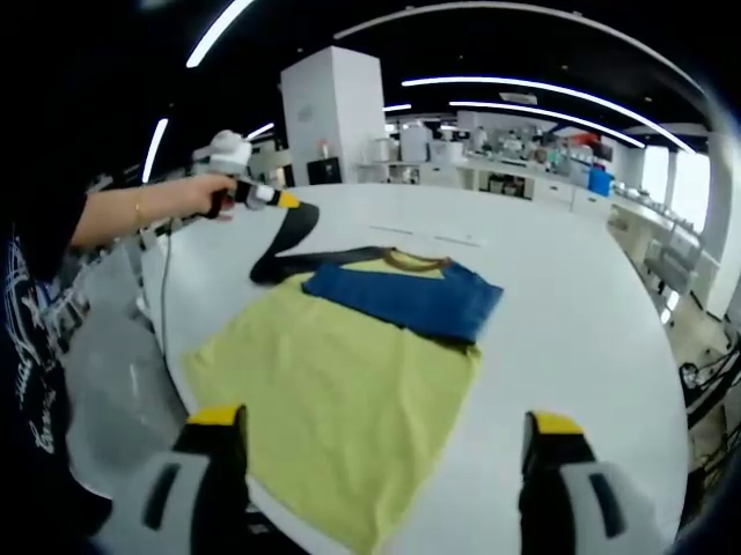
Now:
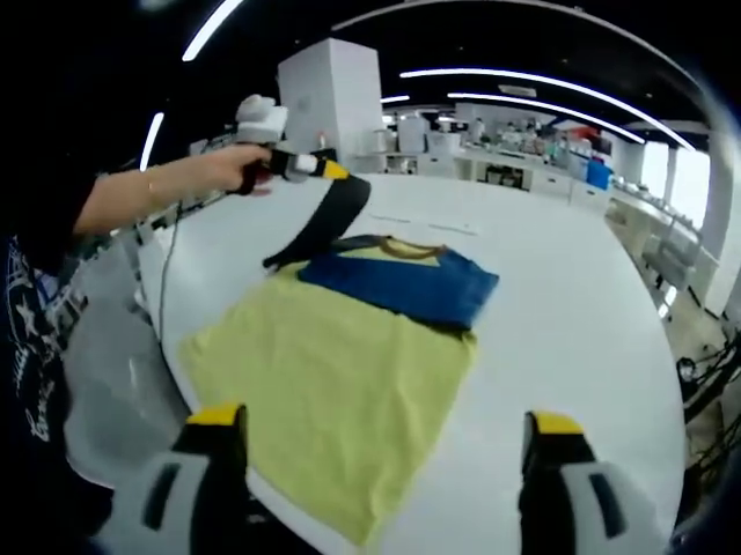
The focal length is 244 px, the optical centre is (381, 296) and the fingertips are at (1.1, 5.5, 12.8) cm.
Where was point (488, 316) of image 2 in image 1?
[492, 329]
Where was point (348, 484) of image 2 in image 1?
[352, 496]
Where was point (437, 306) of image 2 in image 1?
[440, 320]
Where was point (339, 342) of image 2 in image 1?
[343, 356]
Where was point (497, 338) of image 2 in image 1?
[501, 349]
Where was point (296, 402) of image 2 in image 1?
[300, 415]
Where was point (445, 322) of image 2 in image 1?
[449, 336]
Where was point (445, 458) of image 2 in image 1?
[449, 470]
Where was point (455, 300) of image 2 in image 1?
[459, 313]
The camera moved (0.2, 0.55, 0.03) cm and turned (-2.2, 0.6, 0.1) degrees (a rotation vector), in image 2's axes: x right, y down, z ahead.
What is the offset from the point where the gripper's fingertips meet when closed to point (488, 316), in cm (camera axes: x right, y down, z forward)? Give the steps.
In image 1: (492, 329)
Lens distortion: small
Without the rotation = (492, 329) rotated by (2.2, -0.6, -0.1) degrees = (488, 319)
Shift in y = 319 - 316 = 3 px, too small to triangulate
Depth ≈ 30.1 cm
Right of the camera ≈ 14.2 cm
Down from the camera ≈ 2.6 cm
From the fingertips = (right, down, depth) - fingertips = (14.2, 2.6, 30.1) - (1.1, 5.5, 12.8) = (13.1, -2.9, 17.3) cm
Would the fingertips close on that exact spot? no
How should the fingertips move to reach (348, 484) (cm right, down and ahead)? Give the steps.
In image 1: (352, 496)
Lens distortion: too large to triangulate
Depth ≈ 15.5 cm
Right of the camera ≈ -2.7 cm
Down from the camera ≈ 15.5 cm
From the fingertips = (right, down, depth) - fingertips = (-2.7, 15.5, 15.5) - (1.1, 5.5, 12.8) = (-3.8, 10.0, 2.7) cm
Would the fingertips close on that exact spot? no
